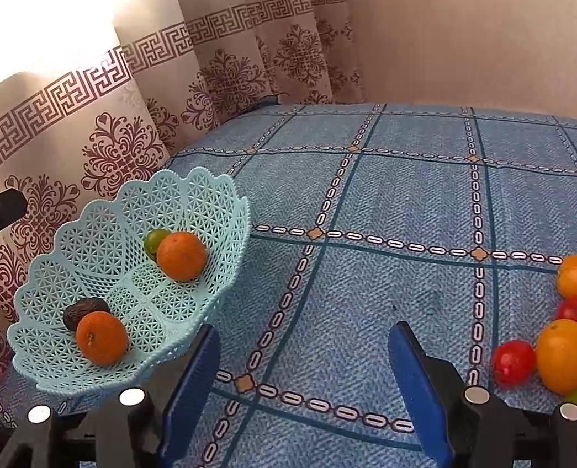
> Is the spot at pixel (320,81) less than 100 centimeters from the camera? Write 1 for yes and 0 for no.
1
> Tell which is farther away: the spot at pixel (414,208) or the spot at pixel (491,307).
spot at pixel (414,208)
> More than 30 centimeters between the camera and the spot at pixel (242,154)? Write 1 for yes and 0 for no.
1
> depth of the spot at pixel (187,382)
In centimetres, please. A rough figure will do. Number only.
8
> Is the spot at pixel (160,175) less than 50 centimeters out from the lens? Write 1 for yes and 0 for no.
1
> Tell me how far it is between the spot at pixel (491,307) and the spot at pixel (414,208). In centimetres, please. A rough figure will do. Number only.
11
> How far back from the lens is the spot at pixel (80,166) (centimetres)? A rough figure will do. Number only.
38
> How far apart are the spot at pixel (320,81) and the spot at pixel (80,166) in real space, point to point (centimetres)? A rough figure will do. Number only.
54
